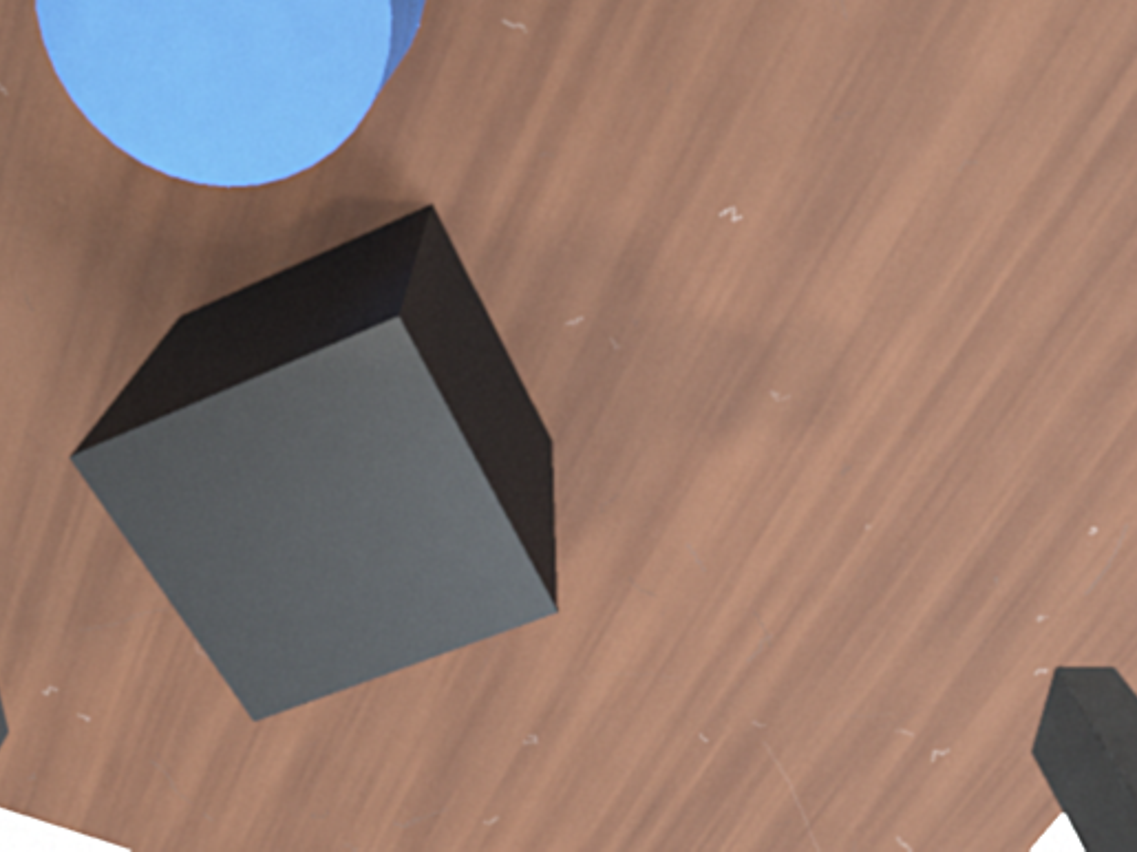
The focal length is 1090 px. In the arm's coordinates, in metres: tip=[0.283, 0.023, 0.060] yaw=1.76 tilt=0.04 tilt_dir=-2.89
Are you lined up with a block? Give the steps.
Block: at (334, 471)
Where the gripper would land: (524, 362)
Gap right in the image ~ -0.019 m
Gap up in the image ~ 0.005 m (measured in the arm's xy plane; from this camera angle, the point appears below the landing spot)
Image right, in the arm's axes = (cos(yaw), sin(yaw)) = (cos(1.76), sin(1.76)) = (-0.188, 0.982)
Image up, in the arm's axes = (-sin(yaw), cos(yaw)) = (-0.982, -0.188)
Move = gap right * image right + gap up * image up = -0.019 * (-0.188, 0.982) + 0.005 * (-0.982, -0.188) = (-0.001, -0.020) m
Target = tip + move = (0.283, 0.023) + (-0.001, -0.020) = (0.282, 0.003) m
Distance to move = sqrt((-0.001)**2 + (-0.020)**2) = 0.02002 m
Lined up (within 0.02 m)? 0.02002 >= 0.02, so no
